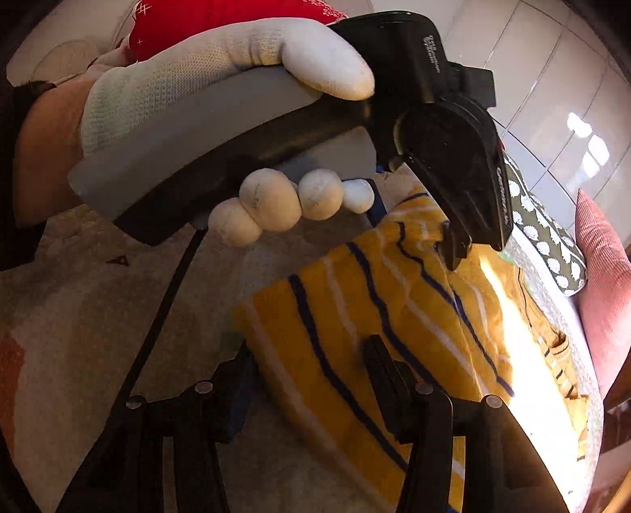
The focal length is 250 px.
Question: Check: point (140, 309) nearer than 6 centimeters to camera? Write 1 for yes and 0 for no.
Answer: 0

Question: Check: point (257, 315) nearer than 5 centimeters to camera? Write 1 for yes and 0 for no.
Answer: 0

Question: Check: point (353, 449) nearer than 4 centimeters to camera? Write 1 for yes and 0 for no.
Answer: 0

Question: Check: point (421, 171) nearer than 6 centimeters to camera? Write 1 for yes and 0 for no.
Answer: 0

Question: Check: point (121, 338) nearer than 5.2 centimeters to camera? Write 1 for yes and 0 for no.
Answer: 0

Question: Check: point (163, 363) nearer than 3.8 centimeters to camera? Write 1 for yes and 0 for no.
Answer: 0

